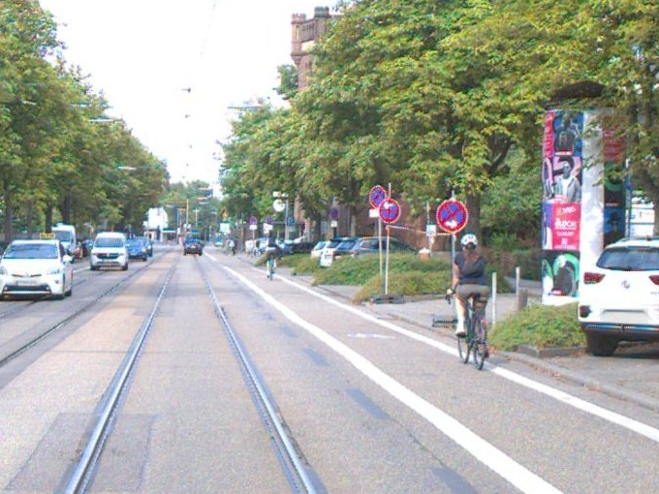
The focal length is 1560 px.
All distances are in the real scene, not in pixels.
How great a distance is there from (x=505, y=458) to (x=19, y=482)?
3.65m

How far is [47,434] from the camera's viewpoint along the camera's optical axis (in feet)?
40.0

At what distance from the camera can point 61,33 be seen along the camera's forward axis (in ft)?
220

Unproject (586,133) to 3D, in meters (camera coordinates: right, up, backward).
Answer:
(4.76, 2.03, -29.61)

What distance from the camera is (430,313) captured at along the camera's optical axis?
116 feet

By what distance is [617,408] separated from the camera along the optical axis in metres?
15.5

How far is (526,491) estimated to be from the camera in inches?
392

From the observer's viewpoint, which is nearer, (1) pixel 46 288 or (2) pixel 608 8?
(2) pixel 608 8

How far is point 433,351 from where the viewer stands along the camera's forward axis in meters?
23.2

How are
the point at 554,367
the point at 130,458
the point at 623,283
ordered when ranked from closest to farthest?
the point at 130,458 → the point at 554,367 → the point at 623,283

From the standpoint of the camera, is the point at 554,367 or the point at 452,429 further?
the point at 554,367

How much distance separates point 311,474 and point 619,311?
12237mm

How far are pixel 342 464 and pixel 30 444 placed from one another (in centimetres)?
235

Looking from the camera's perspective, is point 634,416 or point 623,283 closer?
point 634,416

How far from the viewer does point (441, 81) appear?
138 feet

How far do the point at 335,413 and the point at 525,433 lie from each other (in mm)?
1871

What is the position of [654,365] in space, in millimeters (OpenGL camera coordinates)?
(4180, -1464, -20651)

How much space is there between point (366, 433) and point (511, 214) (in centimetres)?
5090

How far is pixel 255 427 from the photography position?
1280 cm

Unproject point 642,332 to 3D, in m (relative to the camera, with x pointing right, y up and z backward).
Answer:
(4.27, -1.13, -21.94)

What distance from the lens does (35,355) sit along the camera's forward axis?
67.0ft

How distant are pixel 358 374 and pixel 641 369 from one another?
12.7 ft

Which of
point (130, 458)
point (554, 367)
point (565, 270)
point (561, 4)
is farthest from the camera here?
point (565, 270)
